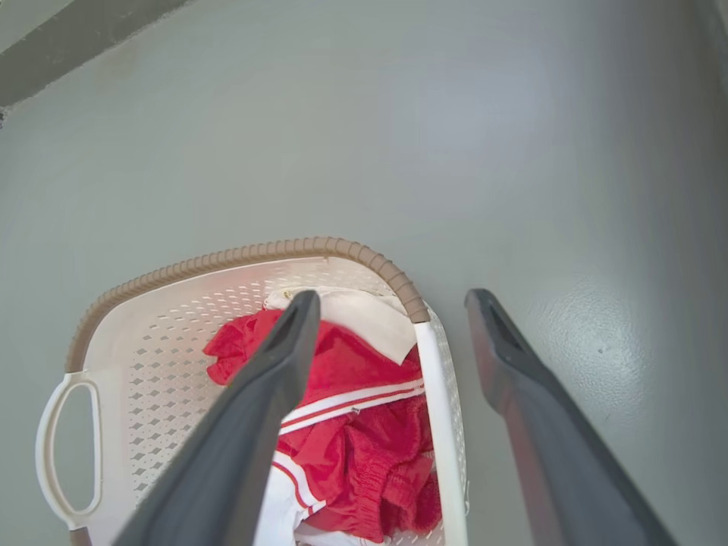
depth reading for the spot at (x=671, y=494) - 26.0 centimetres
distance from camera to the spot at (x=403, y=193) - 40.2 centimetres
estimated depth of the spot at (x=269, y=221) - 45.0 centimetres
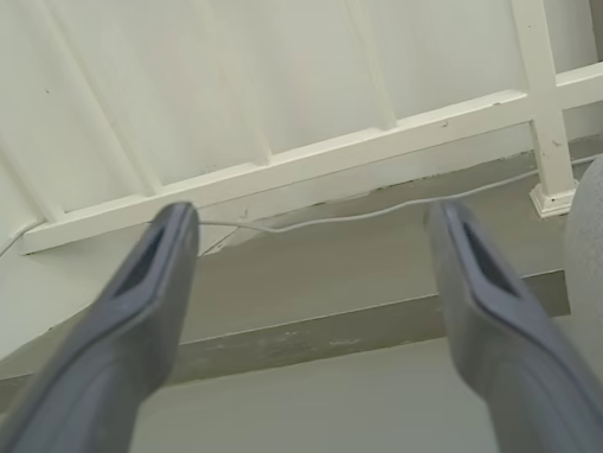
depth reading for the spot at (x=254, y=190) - 86.5 centimetres
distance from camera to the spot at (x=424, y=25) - 94.9 centimetres
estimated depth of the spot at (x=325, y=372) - 82.7 centimetres
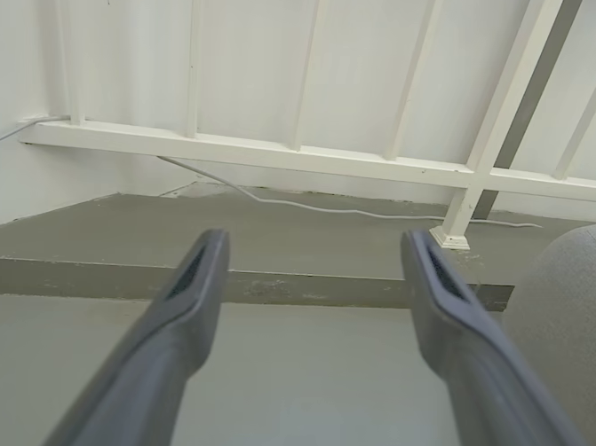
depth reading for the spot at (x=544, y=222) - 117.5 centimetres
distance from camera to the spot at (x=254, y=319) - 77.6 centimetres
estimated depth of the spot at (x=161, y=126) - 94.4 centimetres
